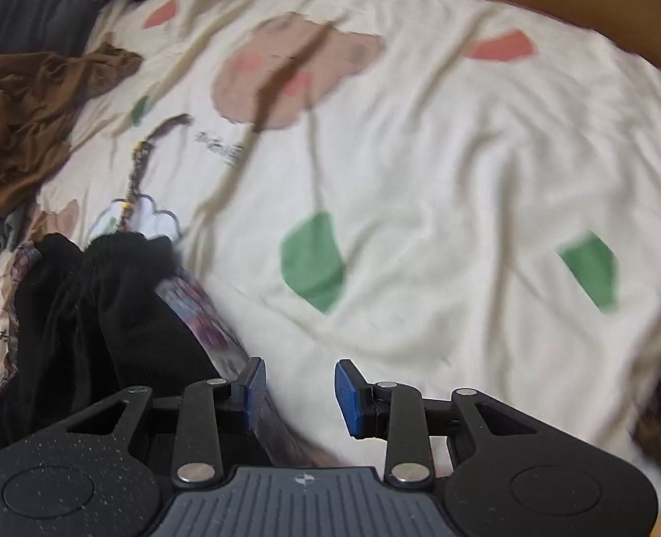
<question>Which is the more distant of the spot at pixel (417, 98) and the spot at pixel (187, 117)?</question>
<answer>spot at pixel (187, 117)</answer>
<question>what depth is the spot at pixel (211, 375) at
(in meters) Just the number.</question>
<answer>0.215</answer>
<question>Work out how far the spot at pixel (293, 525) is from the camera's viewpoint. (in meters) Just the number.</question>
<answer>0.044</answer>
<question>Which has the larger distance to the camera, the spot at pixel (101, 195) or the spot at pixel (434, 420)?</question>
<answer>spot at pixel (101, 195)</answer>
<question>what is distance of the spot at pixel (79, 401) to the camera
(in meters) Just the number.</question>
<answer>0.246</answer>
